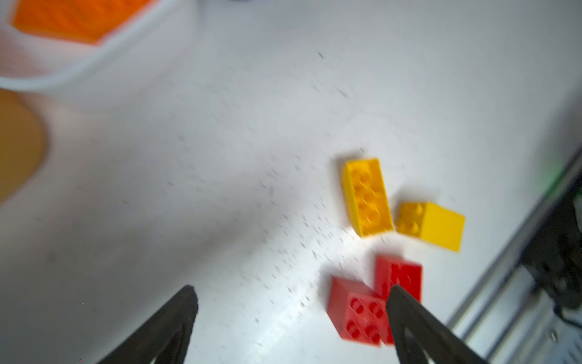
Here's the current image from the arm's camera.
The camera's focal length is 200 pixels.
**Question:** Find the distance between the spot at (x=179, y=39) and the camera.
**Answer:** The camera is 17.2cm from the spot at (x=179, y=39).

**Question:** whats closer to the camera the small red block at (x=355, y=311) or the spot at (x=362, y=200)
**Answer:** The small red block at (x=355, y=311) is closer.

**Question:** please estimate depth for the spot at (x=495, y=75)
**Answer:** Its depth is about 24.3cm.

**Question:** camera to the spot at (x=51, y=22) distance pls
**Answer:** The camera is 17.3cm from the spot at (x=51, y=22).

**Question:** Please determine whether the spot at (x=172, y=325) is closer to the camera than the spot at (x=463, y=163).
**Answer:** Yes.

**Question:** Could you estimate how far the spot at (x=412, y=65) is from the camera?
**Answer:** Around 23.1cm.

**Question:** What is the Euclidean distance between the small red block at (x=355, y=311) and the spot at (x=51, y=22)?
**Answer:** Somewhere around 33.4cm.

